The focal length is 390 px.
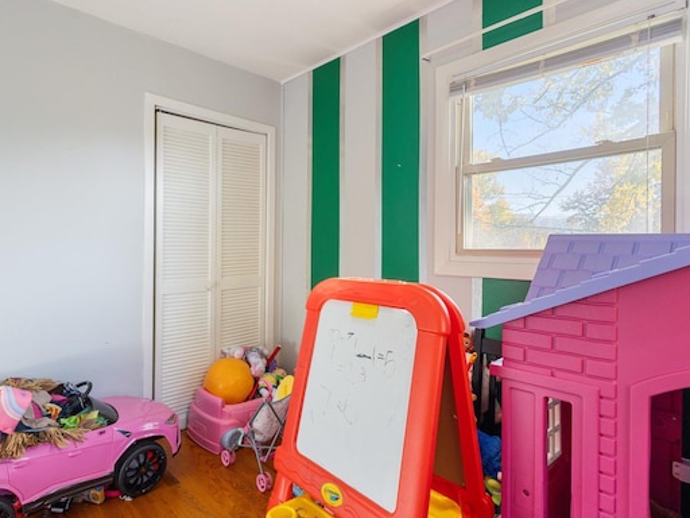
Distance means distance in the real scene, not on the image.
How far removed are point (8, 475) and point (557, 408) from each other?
2015mm

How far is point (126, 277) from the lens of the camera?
7.52 feet

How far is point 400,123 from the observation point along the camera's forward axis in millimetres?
2335

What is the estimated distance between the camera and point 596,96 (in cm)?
172

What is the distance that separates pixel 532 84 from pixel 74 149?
7.89 feet

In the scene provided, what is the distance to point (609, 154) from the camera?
5.52 ft

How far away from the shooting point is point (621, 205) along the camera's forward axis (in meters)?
1.66

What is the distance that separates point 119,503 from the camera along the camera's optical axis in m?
1.80

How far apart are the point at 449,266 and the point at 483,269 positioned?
189 mm

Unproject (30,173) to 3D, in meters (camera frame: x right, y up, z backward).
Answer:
(-1.65, 0.45, -1.94)

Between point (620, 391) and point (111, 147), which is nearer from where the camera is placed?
point (620, 391)

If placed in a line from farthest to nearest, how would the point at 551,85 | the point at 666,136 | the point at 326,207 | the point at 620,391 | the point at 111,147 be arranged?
1. the point at 326,207
2. the point at 111,147
3. the point at 551,85
4. the point at 666,136
5. the point at 620,391

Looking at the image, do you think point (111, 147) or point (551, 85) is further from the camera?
point (111, 147)

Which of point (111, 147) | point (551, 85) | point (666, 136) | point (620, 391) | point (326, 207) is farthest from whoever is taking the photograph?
point (326, 207)

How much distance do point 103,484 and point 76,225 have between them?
1344 millimetres

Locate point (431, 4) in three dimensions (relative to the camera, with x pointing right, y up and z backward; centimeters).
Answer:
(46, 136, -213)

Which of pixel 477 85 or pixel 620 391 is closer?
pixel 620 391

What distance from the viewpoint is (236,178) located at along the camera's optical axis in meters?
2.82

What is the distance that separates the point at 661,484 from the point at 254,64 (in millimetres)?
3074

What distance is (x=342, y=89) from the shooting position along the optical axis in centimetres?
265

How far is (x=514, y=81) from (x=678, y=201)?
857mm

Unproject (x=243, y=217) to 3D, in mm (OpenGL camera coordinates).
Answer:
(-766, 307, -2870)

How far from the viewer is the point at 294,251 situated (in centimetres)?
302
